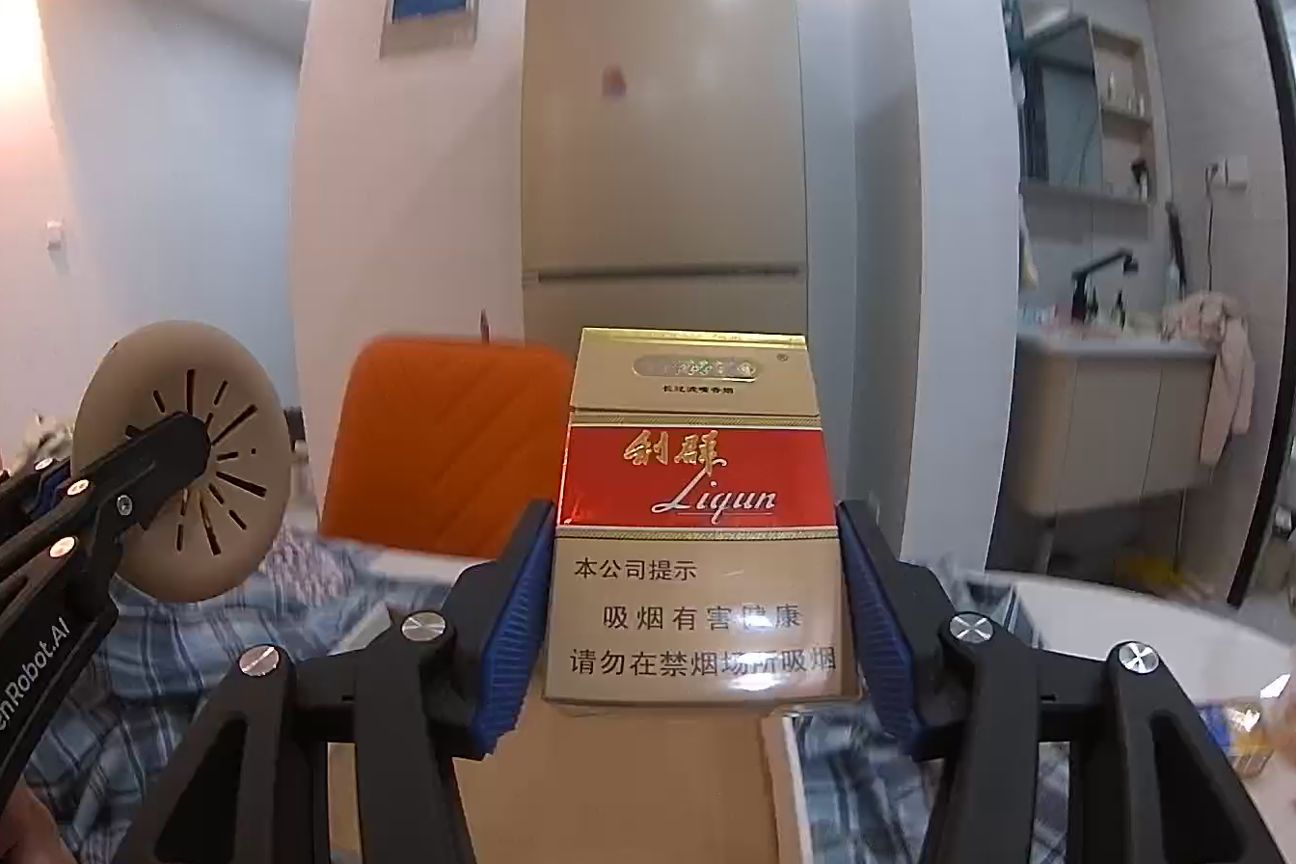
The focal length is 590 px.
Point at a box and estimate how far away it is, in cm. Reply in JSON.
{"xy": [699, 553], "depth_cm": 9.9}
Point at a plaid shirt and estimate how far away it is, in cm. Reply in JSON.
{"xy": [313, 584], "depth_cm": 37.1}
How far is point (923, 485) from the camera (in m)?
1.21
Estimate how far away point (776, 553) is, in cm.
10.0
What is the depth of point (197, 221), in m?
2.15
